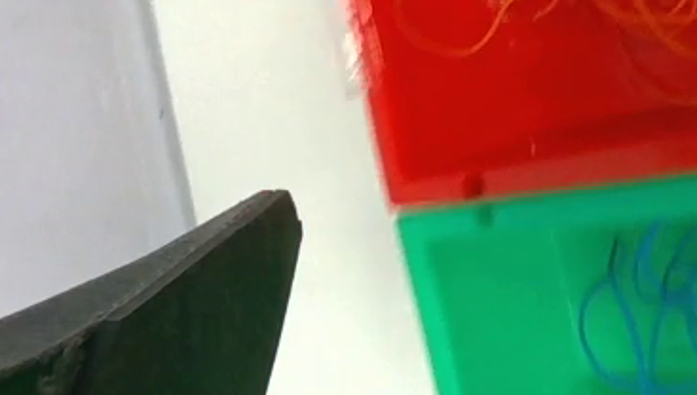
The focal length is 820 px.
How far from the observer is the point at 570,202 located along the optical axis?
0.224 meters

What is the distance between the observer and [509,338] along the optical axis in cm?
28.6

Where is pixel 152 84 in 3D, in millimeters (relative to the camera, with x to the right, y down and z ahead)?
(-101, -62, 468)

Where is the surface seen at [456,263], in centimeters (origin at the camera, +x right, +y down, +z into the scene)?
(3.6, 2.1, 27.1)

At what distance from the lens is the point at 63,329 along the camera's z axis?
95 mm

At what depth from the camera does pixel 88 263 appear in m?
0.455

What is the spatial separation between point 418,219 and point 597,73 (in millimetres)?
87

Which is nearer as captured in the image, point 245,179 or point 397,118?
point 397,118

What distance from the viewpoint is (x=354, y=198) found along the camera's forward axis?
0.388 m

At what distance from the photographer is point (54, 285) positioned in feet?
1.453

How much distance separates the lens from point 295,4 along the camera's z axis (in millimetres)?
384

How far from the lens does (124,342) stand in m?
0.097

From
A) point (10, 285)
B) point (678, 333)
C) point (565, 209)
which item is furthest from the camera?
point (10, 285)

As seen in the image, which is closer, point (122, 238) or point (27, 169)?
point (27, 169)

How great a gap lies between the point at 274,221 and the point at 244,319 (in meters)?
0.019

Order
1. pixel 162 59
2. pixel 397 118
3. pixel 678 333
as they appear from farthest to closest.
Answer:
pixel 162 59
pixel 678 333
pixel 397 118

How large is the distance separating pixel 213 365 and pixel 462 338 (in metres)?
0.161

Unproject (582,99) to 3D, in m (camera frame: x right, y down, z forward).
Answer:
(0.085, -0.035, 0.291)

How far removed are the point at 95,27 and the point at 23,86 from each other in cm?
4.9

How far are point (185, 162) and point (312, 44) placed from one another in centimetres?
11.6

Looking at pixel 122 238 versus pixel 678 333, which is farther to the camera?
pixel 122 238

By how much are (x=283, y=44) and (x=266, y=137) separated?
0.048 meters

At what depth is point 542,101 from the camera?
292 mm
